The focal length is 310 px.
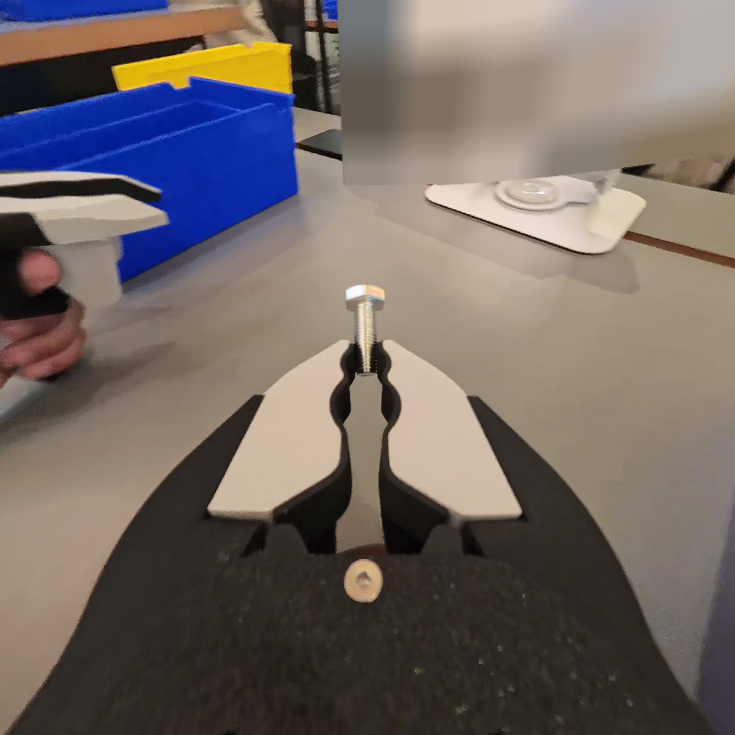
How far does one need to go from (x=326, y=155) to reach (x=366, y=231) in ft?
0.898

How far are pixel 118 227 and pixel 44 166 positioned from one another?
34.3 cm

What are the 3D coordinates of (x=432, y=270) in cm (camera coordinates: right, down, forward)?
(6.5, -9.8, 30.9)

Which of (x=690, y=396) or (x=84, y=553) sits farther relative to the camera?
(x=690, y=396)

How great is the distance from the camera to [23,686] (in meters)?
0.135

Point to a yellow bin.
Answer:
(206, 71)

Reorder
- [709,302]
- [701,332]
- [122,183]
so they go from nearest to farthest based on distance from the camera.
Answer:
[122,183] < [701,332] < [709,302]

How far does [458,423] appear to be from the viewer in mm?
85

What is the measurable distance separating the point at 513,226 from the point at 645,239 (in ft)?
0.439

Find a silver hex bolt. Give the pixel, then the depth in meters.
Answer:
(364, 314), 0.130 meters

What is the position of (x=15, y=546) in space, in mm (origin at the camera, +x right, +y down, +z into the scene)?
(-192, 98, 169)

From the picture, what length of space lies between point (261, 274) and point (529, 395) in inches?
10.53

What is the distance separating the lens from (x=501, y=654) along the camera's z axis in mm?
42

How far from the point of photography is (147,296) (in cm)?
29.9

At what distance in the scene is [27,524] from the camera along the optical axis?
0.575ft

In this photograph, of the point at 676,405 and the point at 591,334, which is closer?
the point at 676,405

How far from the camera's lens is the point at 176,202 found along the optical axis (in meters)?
0.309

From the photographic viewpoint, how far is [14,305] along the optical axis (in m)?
0.167

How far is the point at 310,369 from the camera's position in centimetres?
10.7

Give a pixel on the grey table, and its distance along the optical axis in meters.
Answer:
[517, 358], 0.237 meters
